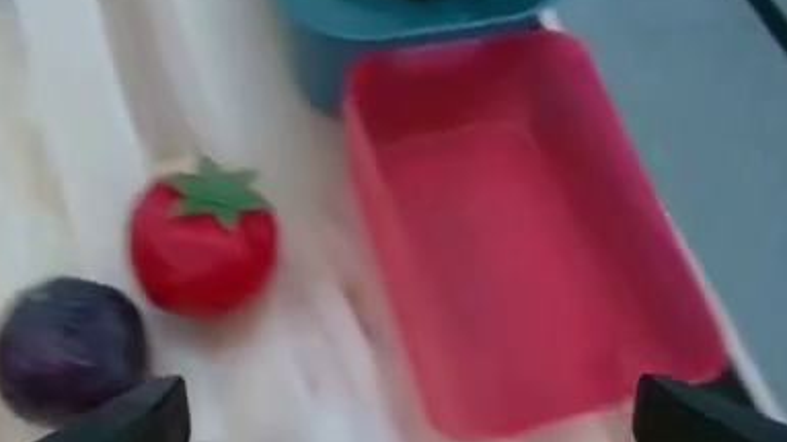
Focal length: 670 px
Left or right of the claw is the red basket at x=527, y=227? Answer in a sentence.
Answer:
Relative to the end effector, the red basket falls on the right.
What's the remaining forward stroke to the red basket? Answer in a sentence.
Answer:
The axial distance from the jaws to the red basket is 263 mm.
